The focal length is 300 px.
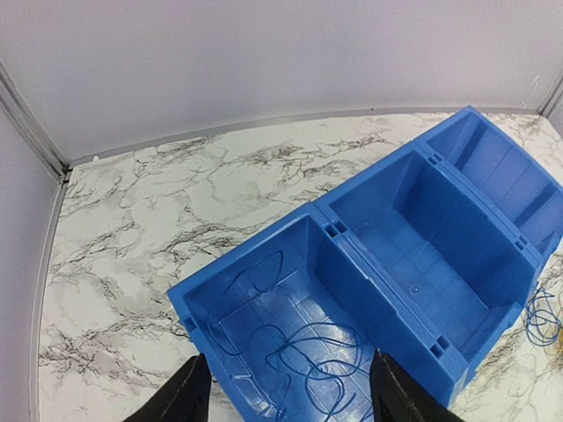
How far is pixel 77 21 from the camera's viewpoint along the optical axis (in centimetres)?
28.5

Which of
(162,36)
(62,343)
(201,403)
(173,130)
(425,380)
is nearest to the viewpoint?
(201,403)

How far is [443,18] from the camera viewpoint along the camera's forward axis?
14.58 inches

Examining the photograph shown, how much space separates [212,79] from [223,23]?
0.328ft

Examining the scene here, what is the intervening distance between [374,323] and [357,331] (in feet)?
0.157

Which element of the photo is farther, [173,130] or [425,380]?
[173,130]

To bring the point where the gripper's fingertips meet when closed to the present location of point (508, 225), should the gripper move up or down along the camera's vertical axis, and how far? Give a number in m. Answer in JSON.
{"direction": "up", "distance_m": 0.044}

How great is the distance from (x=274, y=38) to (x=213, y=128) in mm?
192

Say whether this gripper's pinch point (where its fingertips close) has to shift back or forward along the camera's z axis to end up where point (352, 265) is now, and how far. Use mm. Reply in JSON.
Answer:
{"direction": "forward", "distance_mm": 148}

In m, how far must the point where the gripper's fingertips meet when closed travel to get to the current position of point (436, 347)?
0.165

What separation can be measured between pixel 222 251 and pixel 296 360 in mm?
166

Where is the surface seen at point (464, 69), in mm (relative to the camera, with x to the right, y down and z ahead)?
(352, -292, 464)

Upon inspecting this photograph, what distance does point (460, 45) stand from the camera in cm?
41.8

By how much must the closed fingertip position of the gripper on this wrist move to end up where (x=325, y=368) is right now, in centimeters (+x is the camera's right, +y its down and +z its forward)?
(4.1, 11.1, 19.8)

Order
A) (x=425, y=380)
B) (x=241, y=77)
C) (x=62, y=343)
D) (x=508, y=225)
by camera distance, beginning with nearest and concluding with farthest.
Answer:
(x=425, y=380) < (x=508, y=225) < (x=62, y=343) < (x=241, y=77)

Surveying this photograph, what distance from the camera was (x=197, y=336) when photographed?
212mm

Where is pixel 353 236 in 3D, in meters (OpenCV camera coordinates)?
(0.058, 0.017, 0.254)

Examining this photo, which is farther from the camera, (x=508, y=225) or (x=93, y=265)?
(x=93, y=265)

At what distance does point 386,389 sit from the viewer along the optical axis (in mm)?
74

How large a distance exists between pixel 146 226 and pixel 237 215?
0.137 m

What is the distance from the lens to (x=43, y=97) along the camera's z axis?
362 millimetres

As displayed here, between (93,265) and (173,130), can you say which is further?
(173,130)

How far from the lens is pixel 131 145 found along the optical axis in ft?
1.609

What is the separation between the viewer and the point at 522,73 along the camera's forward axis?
472mm

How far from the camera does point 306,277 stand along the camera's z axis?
0.346m

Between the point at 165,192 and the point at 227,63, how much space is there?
8.65 inches

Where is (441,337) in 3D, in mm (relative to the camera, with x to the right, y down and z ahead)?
(124, 97, 204)
